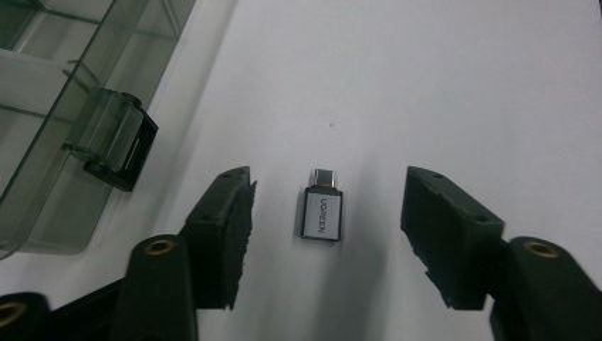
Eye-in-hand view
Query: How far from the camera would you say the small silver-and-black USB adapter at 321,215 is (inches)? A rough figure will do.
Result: Measured from the camera, the small silver-and-black USB adapter at 321,215 is 4 in away.
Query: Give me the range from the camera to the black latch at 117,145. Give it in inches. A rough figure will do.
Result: The black latch at 117,145 sits 4 in from the camera.
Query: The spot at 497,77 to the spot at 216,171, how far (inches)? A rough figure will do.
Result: The distance of the spot at 497,77 from the spot at 216,171 is about 5 in.
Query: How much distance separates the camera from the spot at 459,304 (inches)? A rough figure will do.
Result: The distance between the lens and the spot at 459,304 is 3 in.
